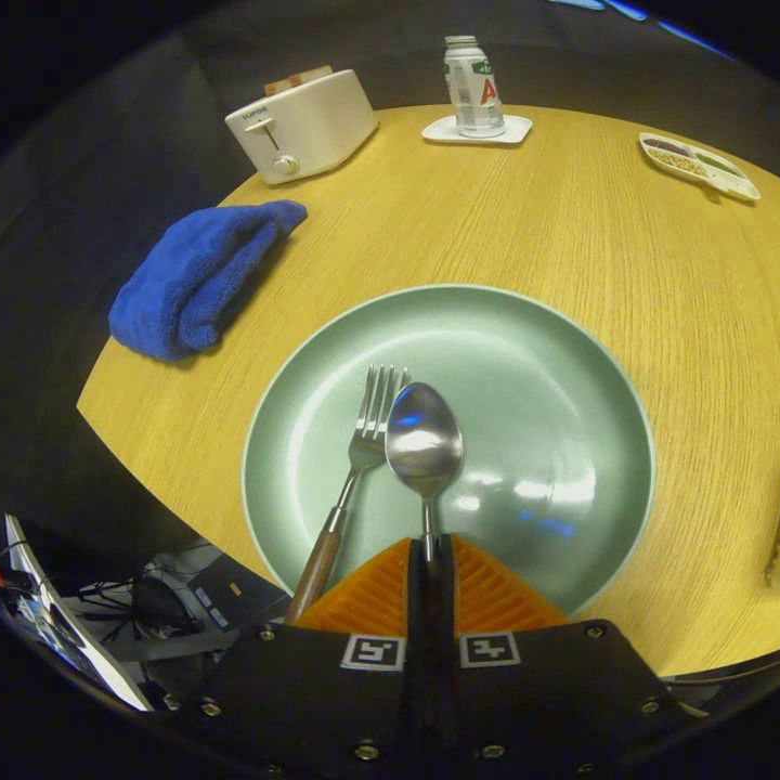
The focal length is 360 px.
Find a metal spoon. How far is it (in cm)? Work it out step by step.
Pixel: (421, 426)
Edges: (402, 479), (461, 455)
Size in pixels = √((461 − 402)² + (479 − 455)²) = 64 px
Real size ≈ 3.3 cm
Distance from the camera = focal length × real size ÷ size in pixels = 360 × 3.3 ÷ 64 = 18.6 cm
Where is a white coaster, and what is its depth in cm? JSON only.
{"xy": [446, 137], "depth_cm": 35.3}
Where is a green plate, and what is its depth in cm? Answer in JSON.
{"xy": [547, 496], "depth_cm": 16.6}
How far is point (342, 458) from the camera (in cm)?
19.7
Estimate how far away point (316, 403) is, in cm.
21.0
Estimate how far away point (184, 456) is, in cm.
23.2
